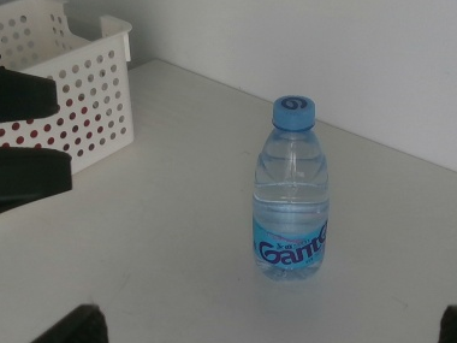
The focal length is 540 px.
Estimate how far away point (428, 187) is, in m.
0.600
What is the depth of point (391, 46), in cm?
59.6
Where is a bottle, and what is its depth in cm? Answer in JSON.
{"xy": [291, 171], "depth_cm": 42.4}
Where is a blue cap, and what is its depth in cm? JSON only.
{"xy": [291, 110], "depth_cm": 40.4}
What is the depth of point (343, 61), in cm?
64.6
